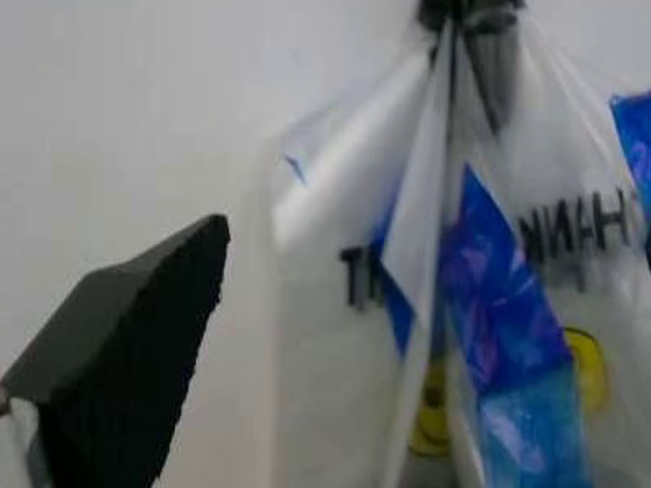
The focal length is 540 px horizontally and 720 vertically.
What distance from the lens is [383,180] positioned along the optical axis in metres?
0.357

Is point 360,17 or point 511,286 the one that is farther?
point 360,17

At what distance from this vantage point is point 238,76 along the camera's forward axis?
36.7cm

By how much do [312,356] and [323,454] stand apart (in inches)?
2.12

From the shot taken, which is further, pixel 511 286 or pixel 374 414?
pixel 374 414

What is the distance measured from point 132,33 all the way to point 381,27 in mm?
166

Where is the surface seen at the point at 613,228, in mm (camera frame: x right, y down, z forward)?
(213, -9, 373)

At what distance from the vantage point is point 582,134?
1.248 feet

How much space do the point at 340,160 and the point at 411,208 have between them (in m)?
0.060

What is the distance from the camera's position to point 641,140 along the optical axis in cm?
28.0

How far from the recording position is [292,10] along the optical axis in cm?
37.0

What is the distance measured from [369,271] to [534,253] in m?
0.129

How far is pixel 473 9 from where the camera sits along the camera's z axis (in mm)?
364

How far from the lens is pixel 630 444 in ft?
1.265

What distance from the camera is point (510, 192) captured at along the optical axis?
1.262 ft

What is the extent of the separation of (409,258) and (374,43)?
12.1cm

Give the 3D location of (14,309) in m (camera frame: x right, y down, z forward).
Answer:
(-0.188, 0.030, 0.351)

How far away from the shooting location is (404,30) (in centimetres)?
39.1

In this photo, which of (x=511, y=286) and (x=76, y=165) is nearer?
(x=511, y=286)

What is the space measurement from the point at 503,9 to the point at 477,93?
49 mm

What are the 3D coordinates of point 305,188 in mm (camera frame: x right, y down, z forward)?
(-11, -25, 324)
